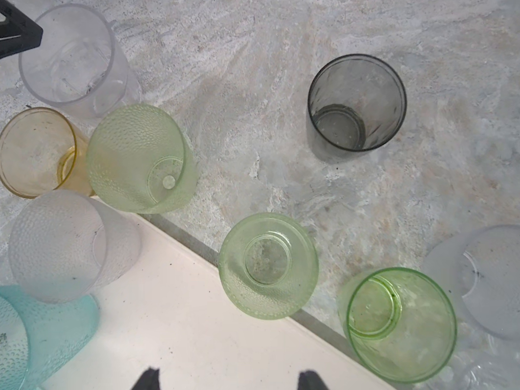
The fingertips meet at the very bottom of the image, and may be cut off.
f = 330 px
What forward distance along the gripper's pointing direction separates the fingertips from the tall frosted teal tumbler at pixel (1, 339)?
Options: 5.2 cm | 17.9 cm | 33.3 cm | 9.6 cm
9.6 cm
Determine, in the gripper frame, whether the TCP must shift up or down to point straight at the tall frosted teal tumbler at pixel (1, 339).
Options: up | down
down
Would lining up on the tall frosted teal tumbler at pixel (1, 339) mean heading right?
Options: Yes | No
No
